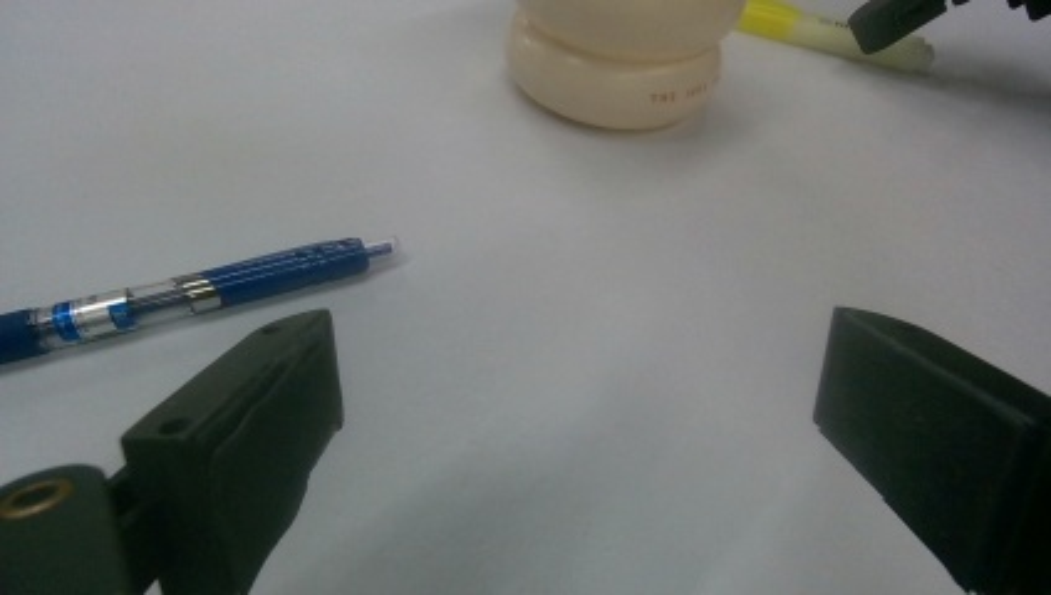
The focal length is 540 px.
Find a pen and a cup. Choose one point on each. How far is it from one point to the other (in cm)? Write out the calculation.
Pen: at (187, 298), depth ≈ 15.2 cm
Cup: at (620, 63), depth ≈ 21.8 cm
Difference across the image ≈ 16.5 cm
Depth difference = 21.8 - 15.2 = 6.6 cm
Straight-line distance = sqrt(difference across the image^2 + depth difference^2) = sqrt(16.5^2 + 6.6^2) = 17.8 cm
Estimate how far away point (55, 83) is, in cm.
22.9
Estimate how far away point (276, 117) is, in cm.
22.8
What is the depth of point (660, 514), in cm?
13.2
